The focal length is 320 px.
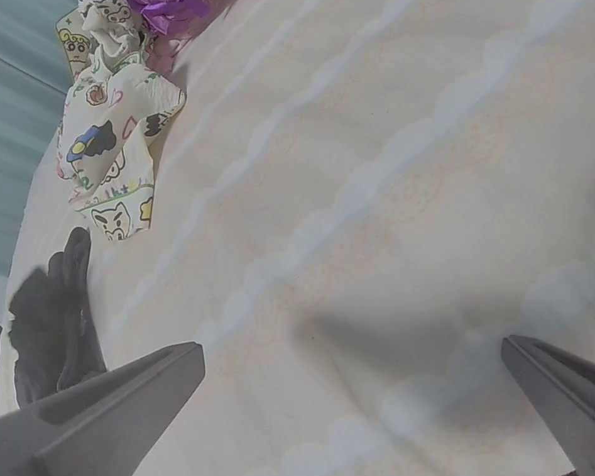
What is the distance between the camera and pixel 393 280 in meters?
0.112

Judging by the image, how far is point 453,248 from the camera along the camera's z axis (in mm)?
100

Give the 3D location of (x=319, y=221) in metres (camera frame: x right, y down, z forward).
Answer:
(0.009, -0.007, 0.140)

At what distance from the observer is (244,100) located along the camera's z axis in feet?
0.690

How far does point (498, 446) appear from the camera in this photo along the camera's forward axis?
0.082m

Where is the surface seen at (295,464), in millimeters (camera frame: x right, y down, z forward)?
(-3, 92, 121)

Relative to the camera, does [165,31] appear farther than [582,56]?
Yes

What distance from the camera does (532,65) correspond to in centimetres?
9.0

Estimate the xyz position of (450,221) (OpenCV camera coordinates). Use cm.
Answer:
(5.1, -0.5, 10.2)

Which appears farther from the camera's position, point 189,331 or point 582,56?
point 189,331

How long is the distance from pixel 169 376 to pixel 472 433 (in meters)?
0.090

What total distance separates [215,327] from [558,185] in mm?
163

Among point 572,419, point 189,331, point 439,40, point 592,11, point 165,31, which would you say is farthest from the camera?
point 165,31

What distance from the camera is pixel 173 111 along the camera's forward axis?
0.918 feet

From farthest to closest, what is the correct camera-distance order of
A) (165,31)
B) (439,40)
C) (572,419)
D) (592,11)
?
1. (165,31)
2. (439,40)
3. (592,11)
4. (572,419)

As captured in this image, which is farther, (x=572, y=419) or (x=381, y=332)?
(x=381, y=332)

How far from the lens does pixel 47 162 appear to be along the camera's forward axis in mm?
999

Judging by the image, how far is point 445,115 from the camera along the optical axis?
0.365 feet

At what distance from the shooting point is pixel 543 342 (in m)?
0.071

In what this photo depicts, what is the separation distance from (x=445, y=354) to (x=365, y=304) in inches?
1.33

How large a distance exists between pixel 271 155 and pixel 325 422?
12.9 cm

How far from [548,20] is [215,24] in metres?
0.324

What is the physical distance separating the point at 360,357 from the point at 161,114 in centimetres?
26.4
